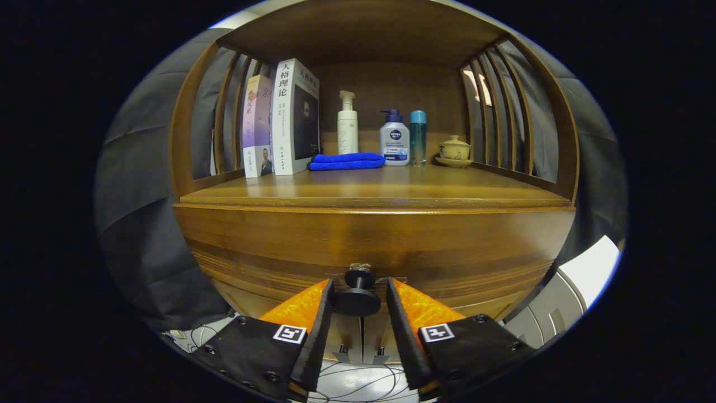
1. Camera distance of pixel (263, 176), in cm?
approximately 28.0cm
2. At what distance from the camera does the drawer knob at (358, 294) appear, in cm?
approximately 11.0cm
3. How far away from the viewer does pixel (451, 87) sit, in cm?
approximately 35.6cm
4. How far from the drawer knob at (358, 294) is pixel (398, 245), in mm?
approximately 50mm
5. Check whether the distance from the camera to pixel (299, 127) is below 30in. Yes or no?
yes
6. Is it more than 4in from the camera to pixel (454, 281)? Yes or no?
yes
